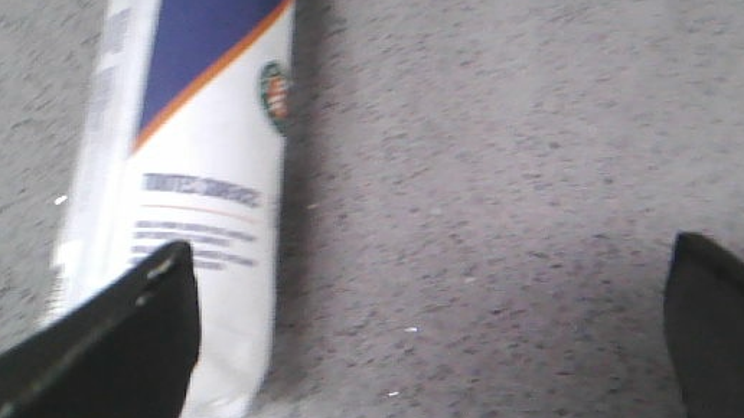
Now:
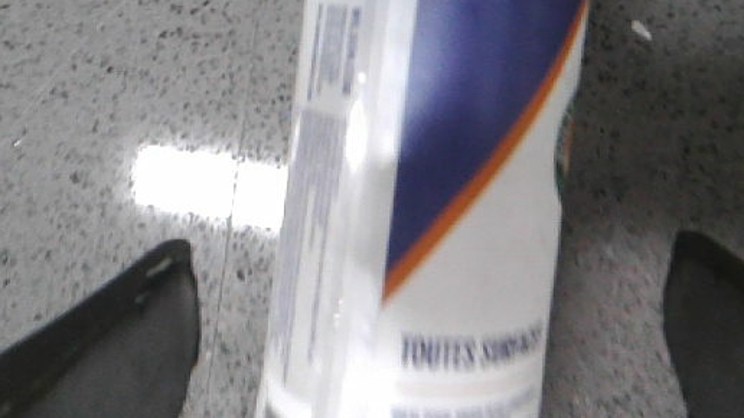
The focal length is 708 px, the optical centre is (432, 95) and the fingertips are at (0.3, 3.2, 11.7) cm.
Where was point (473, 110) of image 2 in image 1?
[193, 47]
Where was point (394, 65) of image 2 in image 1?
[144, 28]
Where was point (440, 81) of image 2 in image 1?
[172, 34]
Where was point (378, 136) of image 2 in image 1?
[133, 64]
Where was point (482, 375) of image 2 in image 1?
[204, 201]
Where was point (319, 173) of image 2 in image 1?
[99, 102]
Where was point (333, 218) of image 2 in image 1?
[102, 115]
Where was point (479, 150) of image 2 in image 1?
[197, 68]
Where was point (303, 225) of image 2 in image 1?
[86, 135]
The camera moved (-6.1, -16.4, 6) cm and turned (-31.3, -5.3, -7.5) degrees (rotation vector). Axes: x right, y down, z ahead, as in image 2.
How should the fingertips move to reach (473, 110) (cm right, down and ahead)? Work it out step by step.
In image 1: (193, 47)
Lens distortion: small
Without the rotation = (193, 47) rotated by (31.3, 5.3, 7.5) degrees = (258, -431)
Shift in y = -431 - 110 = -541 px
Pixels from centre = -431 - 95 = -526 px
Depth = (focal length * move down - pixels from centre * move ahead) / shift = (708 * (-16.4) - (-526) * 6) / (-541) = (-11611.2 - (-3156)) / (-541) = -8455.2 / (-541) = 15.6 cm
Right of the camera = (x - centre x) * depth / focal length = (473 - 432) * 15.6 / 708 = 0.9 cm
Down from the camera = (y - centre y) * depth / focal length = (110 - 95) * 15.6 / 708 = 0.3 cm
Offset = (right, down, depth) - fingertips = (0.9, 0.3, 15.6) - (0.3, 3.2, 11.7) = (0.6, -2.9, 3.9) cm
Would closing now pinch that exact spot? no
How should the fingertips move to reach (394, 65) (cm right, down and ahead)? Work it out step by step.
In image 1: (144, 28)
Lens distortion: small
Without the rotation = (144, 28) rotated by (31.3, 5.3, 7.5) degrees = (200, -466)
Shift in y = -466 - 65 = -531 px
Pixels from centre = -466 - 95 = -561 px
Depth = (focal length * move down - pixels from centre * move ahead) / shift = (708 * (-16.4) - (-561) * 6) / (-531) = (-11611.2 - (-3366)) / (-531) = -8245.2 / (-531) = 15.5 cm
Right of the camera = (x - centre x) * depth / focal length = (394 - 432) * 15.5 / 708 = -0.8 cm
Down from the camera = (y - centre y) * depth / focal length = (65 - 95) * 15.5 / 708 = -0.7 cm
Offset = (right, down, depth) - fingertips = (-0.8, -0.7, 15.5) - (0.3, 3.2, 11.7) = (-1.1, -3.9, 3.8) cm
Would closing now pinch that exact spot? no
